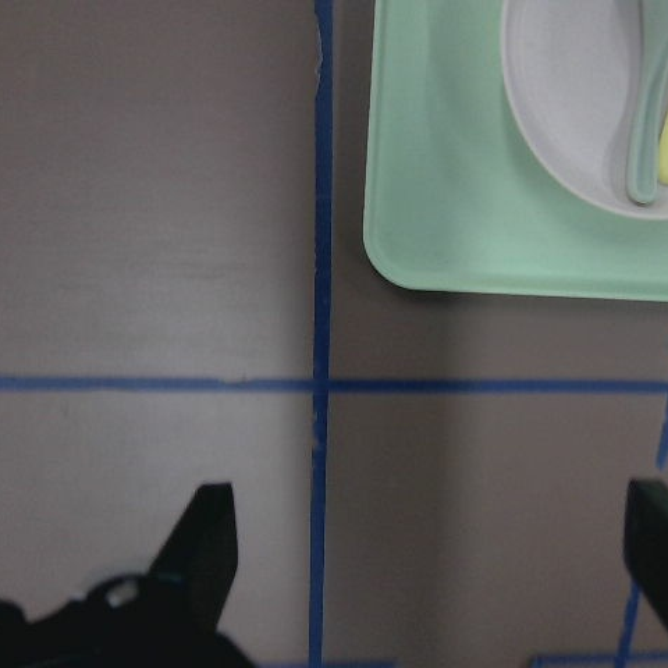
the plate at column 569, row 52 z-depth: 0.357 metres
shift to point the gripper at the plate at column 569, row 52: Right by 0.086 metres, up by 0.147 metres
